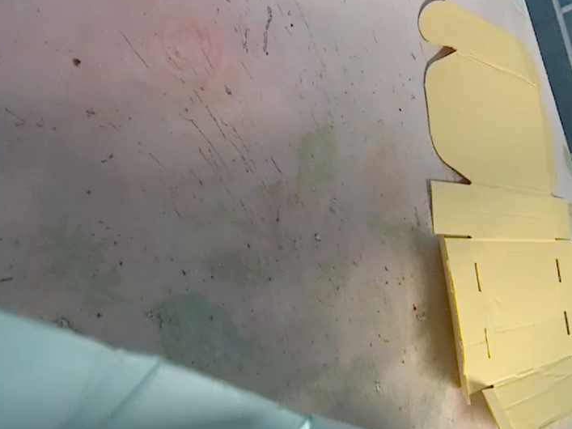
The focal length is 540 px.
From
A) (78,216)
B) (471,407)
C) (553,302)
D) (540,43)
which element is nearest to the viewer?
(78,216)

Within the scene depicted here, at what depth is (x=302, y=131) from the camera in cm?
31.3

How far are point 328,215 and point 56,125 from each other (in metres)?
0.150

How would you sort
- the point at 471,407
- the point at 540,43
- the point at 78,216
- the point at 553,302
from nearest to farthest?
the point at 78,216
the point at 471,407
the point at 553,302
the point at 540,43

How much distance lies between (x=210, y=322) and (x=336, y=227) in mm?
97

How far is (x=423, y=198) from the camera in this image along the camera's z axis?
0.377 meters

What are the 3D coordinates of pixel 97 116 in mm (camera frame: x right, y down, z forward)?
(-79, -39, 238)

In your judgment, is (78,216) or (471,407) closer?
(78,216)

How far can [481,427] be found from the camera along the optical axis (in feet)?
1.238

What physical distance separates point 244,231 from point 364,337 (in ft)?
0.323

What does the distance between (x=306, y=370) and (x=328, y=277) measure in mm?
49

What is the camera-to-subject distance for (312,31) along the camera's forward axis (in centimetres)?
33.2

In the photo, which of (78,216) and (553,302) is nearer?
(78,216)

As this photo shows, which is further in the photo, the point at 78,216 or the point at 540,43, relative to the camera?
the point at 540,43

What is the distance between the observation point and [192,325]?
250mm

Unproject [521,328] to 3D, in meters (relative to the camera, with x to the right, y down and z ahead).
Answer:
(0.195, 0.087, 0.434)

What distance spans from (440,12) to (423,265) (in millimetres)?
199

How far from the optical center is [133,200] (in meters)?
0.242

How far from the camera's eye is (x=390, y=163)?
1.182 feet

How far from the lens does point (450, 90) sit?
0.419m

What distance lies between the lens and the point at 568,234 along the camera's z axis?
20.70 inches

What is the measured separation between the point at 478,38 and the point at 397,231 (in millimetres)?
207

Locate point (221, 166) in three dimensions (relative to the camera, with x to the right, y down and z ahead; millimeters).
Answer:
(-31, -22, 273)
